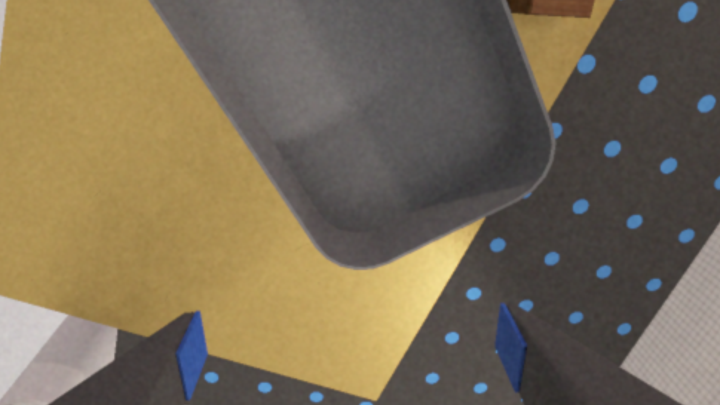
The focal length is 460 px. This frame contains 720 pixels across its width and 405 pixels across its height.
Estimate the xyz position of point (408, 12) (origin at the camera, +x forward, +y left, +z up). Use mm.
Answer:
(355, -37, 145)

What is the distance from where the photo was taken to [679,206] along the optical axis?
1.470 feet

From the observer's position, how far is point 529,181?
1.194 ft

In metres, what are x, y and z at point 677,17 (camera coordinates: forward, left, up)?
(0.376, -0.252, 0.147)

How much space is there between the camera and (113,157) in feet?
1.274

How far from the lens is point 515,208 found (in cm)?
43.7

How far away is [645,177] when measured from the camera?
43.3 cm

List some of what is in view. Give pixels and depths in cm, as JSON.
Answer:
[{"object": "bin", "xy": [360, 77], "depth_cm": 37.3}]

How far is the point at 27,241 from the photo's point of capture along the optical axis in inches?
16.31

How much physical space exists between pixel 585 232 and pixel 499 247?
8.3 cm

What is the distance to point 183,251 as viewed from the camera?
16.92 inches

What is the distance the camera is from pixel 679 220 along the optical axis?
17.89 inches

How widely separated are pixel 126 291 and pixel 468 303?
1.115 ft
